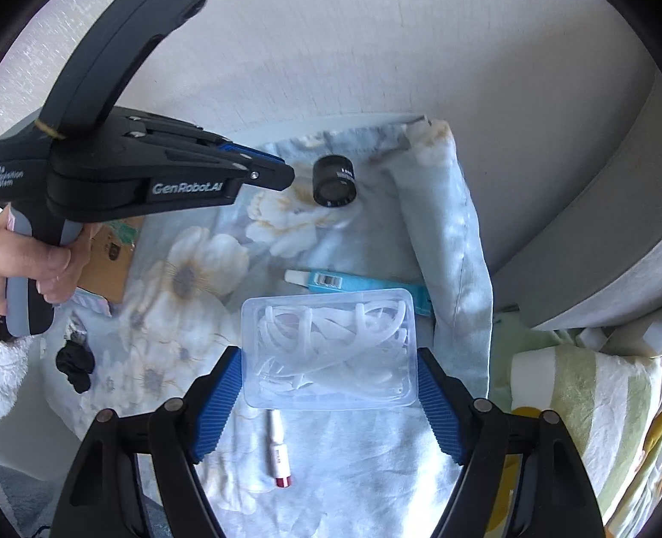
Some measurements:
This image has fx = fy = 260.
Q1. Looking at this photo, what's the depth of the lipstick near (x=278, y=453)?
A1. 0.156 m

Q2. Which is the closer of the two, the spot at pixel (x=151, y=368) or the spot at pixel (x=171, y=221)?
A2. the spot at pixel (x=151, y=368)

Q3. camera to the flowered cloth near (x=190, y=268) distance pls
A3. 0.223 m

Q4. Which of the spot at pixel (x=192, y=320) and the spot at pixel (x=405, y=485) is at the greater distance from the camera?
A4. the spot at pixel (x=192, y=320)

Q5. What depth does the camera see the spot at pixel (x=369, y=418) at?
A5. 0.162 m

Q6. distance from camera to the spot at pixel (x=332, y=464)?
A6. 0.154 m

